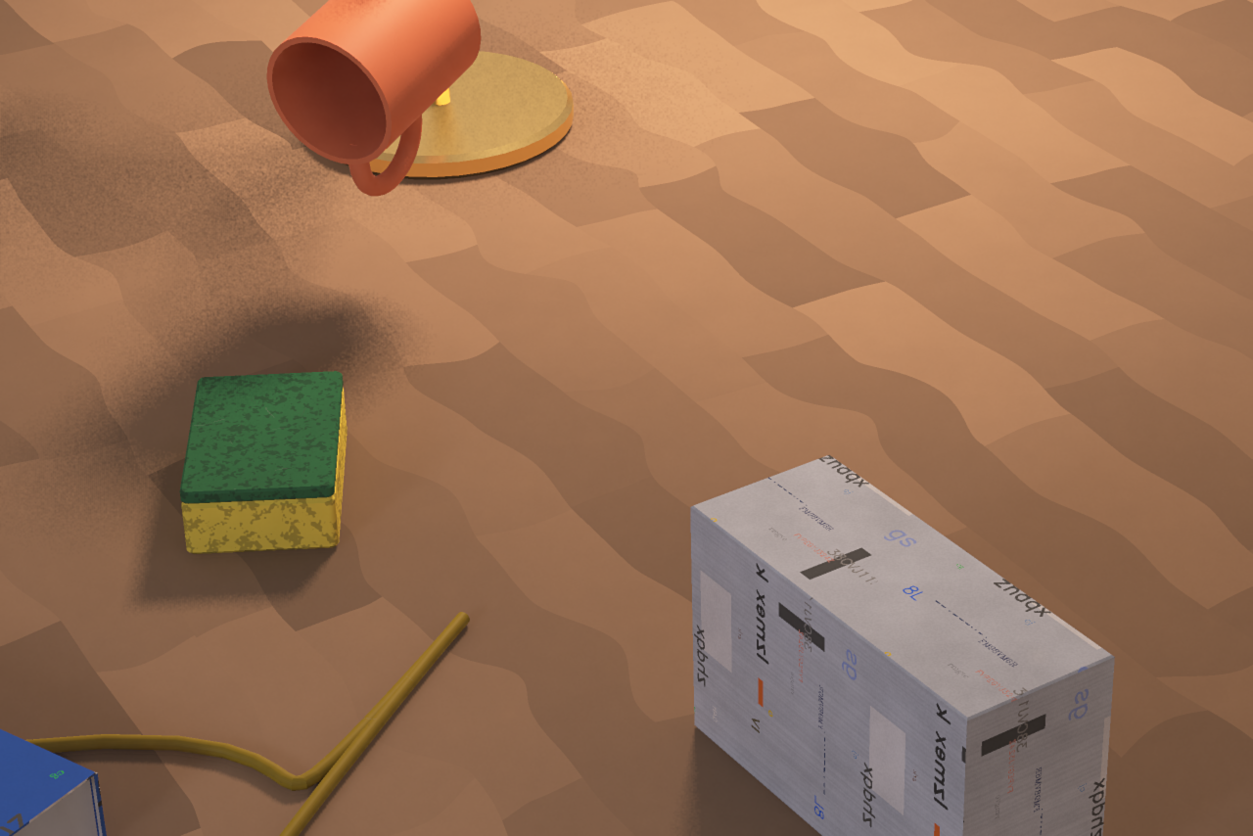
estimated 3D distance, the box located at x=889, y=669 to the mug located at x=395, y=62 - 0.48 meters
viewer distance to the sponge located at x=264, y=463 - 1.29 meters
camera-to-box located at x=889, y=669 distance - 1.04 meters
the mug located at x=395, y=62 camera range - 1.40 meters
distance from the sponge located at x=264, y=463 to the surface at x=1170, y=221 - 0.51 meters
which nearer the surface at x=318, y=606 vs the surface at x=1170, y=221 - the surface at x=318, y=606
